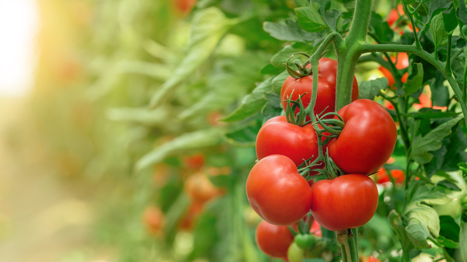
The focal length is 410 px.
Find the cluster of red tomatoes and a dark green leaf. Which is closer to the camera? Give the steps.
Cluster of red tomatoes: at (302, 145), depth: about 40.0 cm
Dark green leaf: at (431, 114), depth: about 46.6 cm
Compare the depths: 40.0 < 46.6
Closer: cluster of red tomatoes
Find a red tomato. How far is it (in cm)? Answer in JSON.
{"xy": [322, 87], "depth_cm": 42.4}
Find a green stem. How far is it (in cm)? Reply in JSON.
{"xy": [448, 54], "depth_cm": 39.1}
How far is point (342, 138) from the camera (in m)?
0.388
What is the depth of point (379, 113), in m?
0.390
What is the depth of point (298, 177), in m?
0.384
